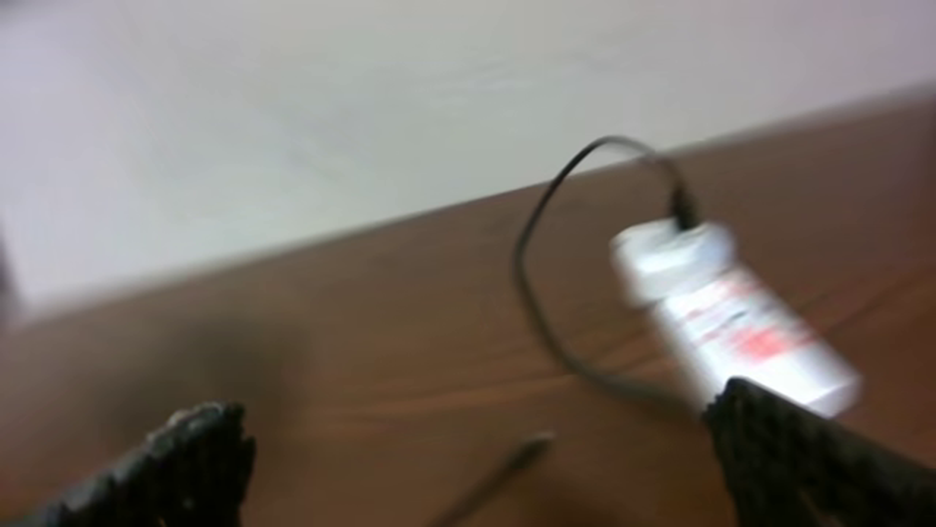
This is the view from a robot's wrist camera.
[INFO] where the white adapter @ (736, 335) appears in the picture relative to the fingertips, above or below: above
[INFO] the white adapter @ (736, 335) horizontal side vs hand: right
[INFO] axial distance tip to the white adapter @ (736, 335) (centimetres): 16.4
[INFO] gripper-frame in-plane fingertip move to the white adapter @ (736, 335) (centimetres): right: 16.0, then down: 8.4
